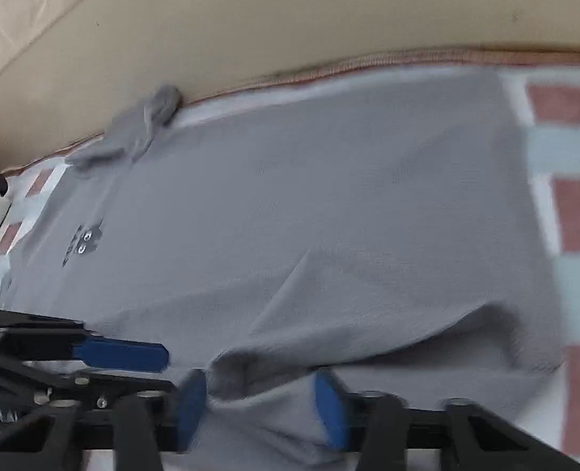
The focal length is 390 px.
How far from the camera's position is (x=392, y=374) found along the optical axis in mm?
200

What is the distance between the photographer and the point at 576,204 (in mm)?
257

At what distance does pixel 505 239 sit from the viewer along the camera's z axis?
26.1cm

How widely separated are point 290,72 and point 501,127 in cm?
29.3

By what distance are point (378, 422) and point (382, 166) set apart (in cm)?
28.7

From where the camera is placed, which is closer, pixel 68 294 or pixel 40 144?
pixel 68 294

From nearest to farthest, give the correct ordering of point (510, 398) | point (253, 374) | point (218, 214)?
1. point (510, 398)
2. point (253, 374)
3. point (218, 214)

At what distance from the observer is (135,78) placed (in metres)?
0.58

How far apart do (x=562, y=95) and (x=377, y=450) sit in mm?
422

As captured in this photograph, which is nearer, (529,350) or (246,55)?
(529,350)

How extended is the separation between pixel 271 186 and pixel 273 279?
10.8 centimetres

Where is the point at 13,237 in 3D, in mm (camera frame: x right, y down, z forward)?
(-488, -14, 581)

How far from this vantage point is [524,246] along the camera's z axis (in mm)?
253

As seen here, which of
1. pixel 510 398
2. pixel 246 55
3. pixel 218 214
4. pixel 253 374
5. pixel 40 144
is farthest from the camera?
pixel 40 144

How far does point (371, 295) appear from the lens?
0.27 metres

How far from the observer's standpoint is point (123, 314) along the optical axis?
0.35 m

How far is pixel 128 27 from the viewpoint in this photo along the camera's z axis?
49.1 cm

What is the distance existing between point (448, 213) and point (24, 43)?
0.71 metres

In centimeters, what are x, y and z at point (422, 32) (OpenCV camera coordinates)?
(16.3, -25.0, 41.7)

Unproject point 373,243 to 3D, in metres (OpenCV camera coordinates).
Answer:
(0.063, 0.005, 0.297)

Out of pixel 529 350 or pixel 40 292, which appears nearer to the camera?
pixel 529 350

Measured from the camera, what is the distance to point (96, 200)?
51.0cm

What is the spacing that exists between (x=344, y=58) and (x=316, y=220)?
0.27 metres
